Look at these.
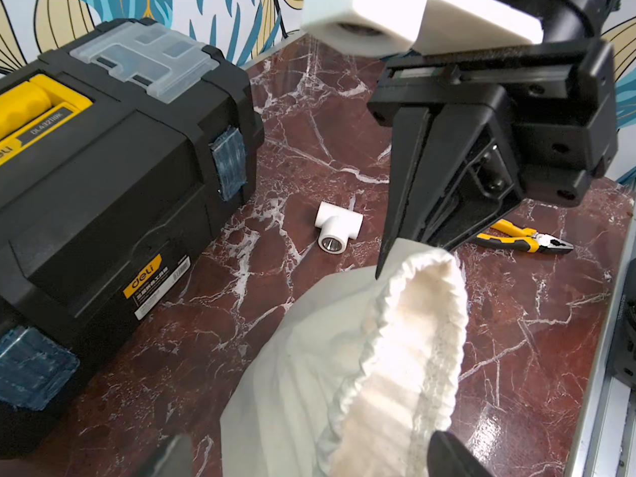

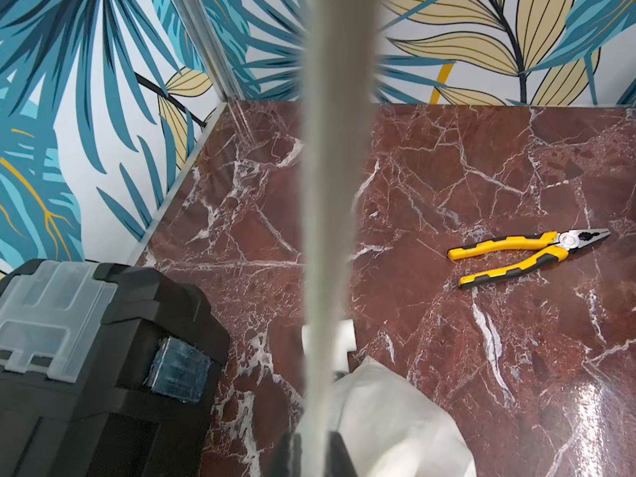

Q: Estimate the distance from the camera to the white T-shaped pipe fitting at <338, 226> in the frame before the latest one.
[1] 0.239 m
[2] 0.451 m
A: 2
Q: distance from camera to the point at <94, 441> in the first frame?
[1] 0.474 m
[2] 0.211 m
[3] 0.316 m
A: 3
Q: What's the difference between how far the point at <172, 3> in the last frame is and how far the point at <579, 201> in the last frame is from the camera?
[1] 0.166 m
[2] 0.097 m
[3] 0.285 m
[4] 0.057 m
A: 1
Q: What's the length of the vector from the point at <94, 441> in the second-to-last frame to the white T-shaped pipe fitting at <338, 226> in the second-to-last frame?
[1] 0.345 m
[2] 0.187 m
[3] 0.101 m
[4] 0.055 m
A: 1
